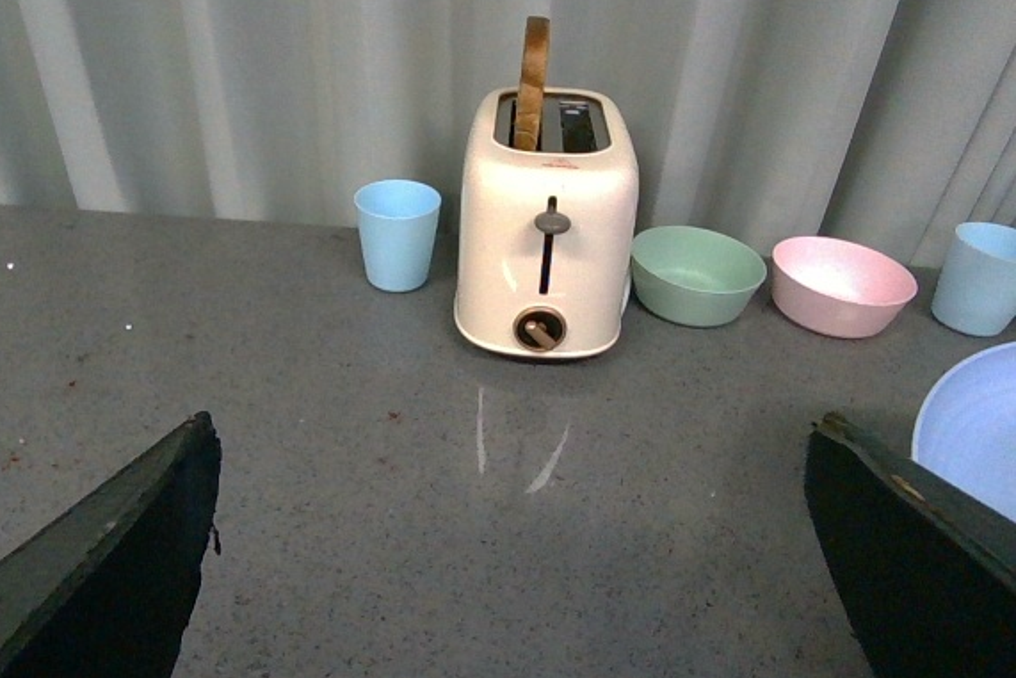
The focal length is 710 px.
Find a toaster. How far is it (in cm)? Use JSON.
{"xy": [547, 217], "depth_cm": 47.7}
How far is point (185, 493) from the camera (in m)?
0.087
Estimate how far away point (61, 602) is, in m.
0.064
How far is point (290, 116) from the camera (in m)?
0.731
